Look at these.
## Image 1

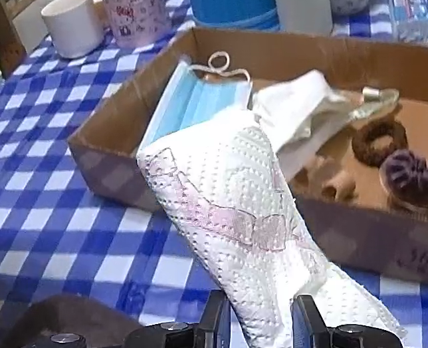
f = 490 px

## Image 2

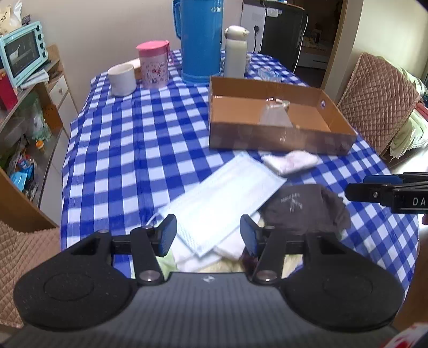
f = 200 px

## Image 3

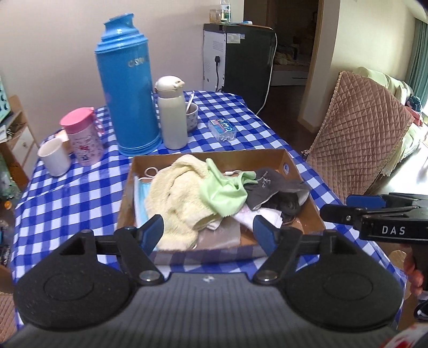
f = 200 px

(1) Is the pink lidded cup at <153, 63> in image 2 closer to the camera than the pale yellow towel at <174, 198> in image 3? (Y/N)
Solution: N
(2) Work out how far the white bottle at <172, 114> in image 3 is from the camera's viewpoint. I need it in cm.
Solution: 46.1
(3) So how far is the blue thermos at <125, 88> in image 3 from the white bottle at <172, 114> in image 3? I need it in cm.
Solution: 13.0
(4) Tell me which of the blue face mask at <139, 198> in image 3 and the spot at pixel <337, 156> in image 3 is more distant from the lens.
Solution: spot at pixel <337, 156> in image 3
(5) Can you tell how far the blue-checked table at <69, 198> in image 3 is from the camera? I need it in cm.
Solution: 39.3
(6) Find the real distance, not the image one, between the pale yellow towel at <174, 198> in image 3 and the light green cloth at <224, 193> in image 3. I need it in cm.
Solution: 8.5
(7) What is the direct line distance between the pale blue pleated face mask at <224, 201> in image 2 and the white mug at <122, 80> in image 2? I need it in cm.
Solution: 46.4
